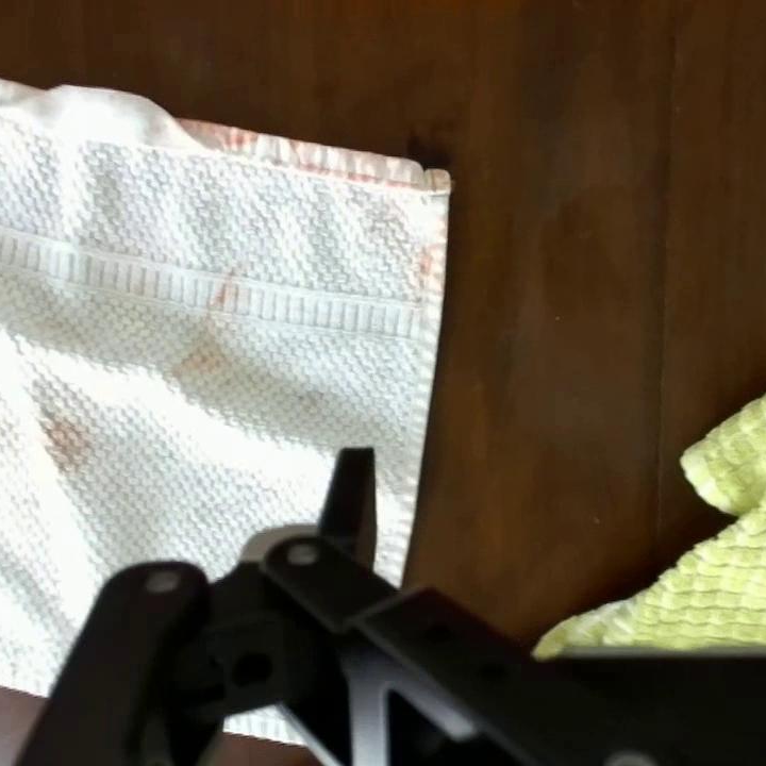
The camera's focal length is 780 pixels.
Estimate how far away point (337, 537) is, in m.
0.124
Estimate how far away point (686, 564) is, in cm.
29.0
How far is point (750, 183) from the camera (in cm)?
31.5
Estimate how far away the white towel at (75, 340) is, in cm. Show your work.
Actual span ≈ 28.2 cm
Opposite edges: (10, 687), (123, 93)
Span in the image = √((123 - 10)² + (687 - 93)²) = 605 px
Distance = focal length × actual span / span in the image = 780 × 28.2 / 605 = 36.4 cm
